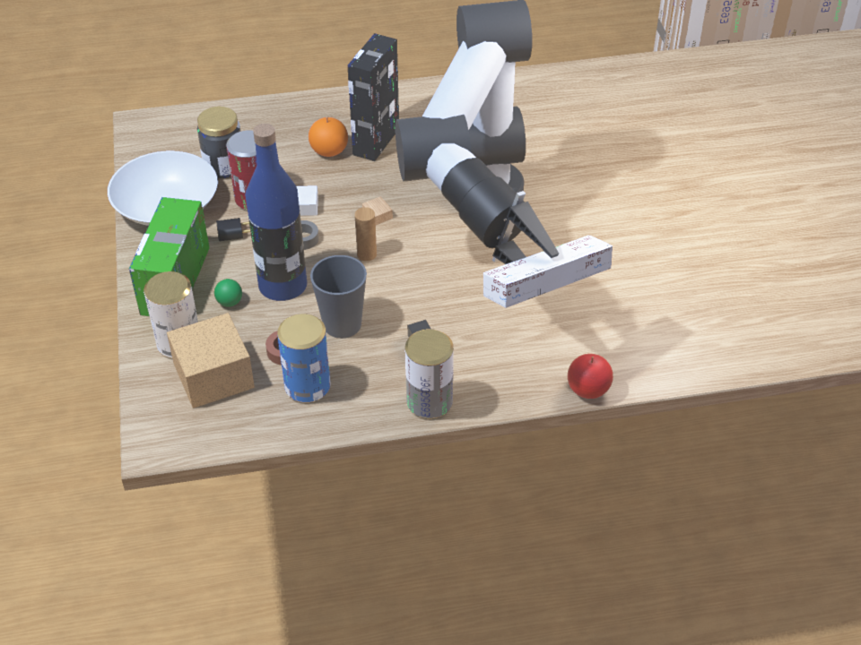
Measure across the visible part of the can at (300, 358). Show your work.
Real size ≈ 6.5 cm
Opposite edges: (280, 361), (328, 355)
Apparent size = √((328 - 280)² + (361 - 355)²) = 48 px
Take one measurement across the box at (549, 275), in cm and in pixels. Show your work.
Real size ≈ 5.3 cm
Opposite edges: (541, 253), (554, 288)
Apparent size = √((554 - 541)² + (288 - 253)²) = 37 px
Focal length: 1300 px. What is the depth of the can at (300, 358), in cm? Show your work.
Distance from the camera = focal length × real size / apparent size = 1300 × 6.5 / 48 = 176.0 cm
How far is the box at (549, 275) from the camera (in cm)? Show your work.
Distance from the camera = focal length × real size / apparent size = 1300 × 5.3 / 37 = 186.2 cm
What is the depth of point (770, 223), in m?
2.106
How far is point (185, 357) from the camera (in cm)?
181.7
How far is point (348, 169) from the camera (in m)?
2.203
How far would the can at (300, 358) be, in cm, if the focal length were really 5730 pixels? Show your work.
Distance from the camera = focal length × real size / apparent size = 5730 × 6.5 / 48 = 775.9 cm
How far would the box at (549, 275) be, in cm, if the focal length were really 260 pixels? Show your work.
Distance from the camera = focal length × real size / apparent size = 260 × 5.3 / 37 = 37.2 cm
